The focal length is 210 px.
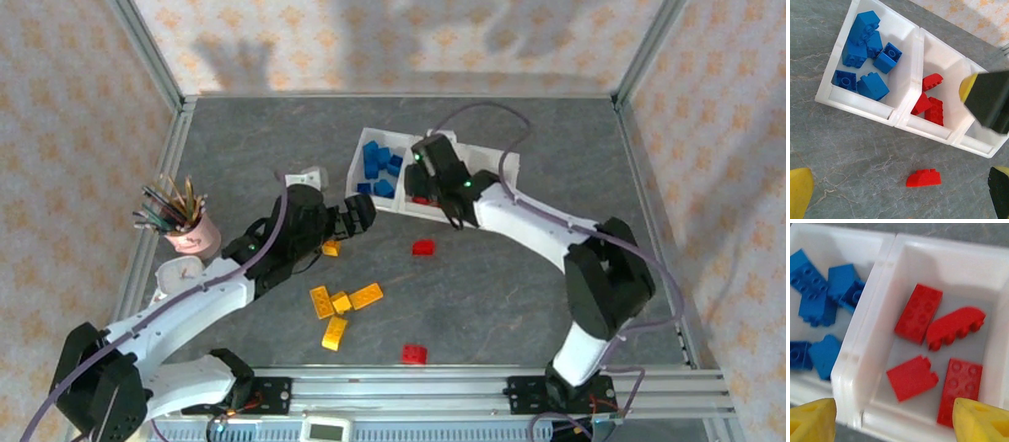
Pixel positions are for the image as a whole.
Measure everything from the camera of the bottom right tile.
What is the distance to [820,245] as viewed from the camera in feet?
0.731

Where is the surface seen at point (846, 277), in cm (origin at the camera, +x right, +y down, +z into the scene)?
(-6.3, -6.4, 23.9)

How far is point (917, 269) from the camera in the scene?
216 millimetres

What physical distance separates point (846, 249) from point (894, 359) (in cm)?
13.2

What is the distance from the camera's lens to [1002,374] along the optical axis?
14.5 cm

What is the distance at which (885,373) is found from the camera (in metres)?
0.227

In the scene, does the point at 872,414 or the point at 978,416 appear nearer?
the point at 978,416

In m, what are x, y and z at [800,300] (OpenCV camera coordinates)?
(-0.119, -0.038, 0.242)

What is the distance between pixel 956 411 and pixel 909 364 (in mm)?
107

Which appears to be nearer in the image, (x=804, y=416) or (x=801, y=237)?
(x=804, y=416)

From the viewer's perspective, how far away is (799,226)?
216 mm

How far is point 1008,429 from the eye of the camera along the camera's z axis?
0.238 ft

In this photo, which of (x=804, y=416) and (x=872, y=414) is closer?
(x=804, y=416)

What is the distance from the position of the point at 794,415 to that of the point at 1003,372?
0.432 ft

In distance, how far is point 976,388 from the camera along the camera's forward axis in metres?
0.194

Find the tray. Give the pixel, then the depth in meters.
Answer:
(861, 364), 0.160 meters

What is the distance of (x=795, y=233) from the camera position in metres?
0.214

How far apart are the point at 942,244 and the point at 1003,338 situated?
96 mm
